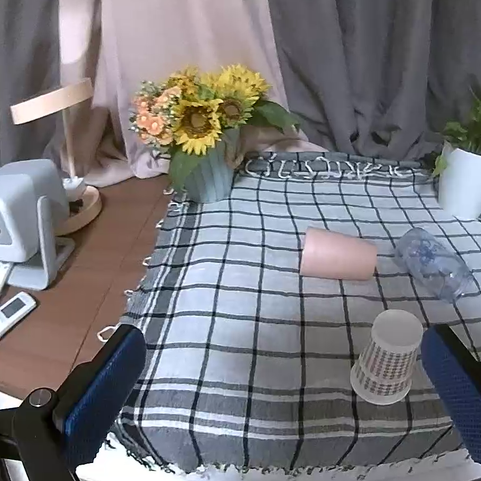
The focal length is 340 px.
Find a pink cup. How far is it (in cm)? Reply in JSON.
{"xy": [330, 254], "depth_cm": 46.5}
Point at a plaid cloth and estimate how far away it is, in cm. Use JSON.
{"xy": [255, 350], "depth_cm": 39.1}
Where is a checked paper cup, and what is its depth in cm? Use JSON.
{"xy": [382, 372], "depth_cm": 30.6}
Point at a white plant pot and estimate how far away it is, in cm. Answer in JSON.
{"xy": [467, 183], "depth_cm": 60.6}
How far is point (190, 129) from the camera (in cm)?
52.5
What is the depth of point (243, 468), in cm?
38.0
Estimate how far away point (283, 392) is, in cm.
34.2
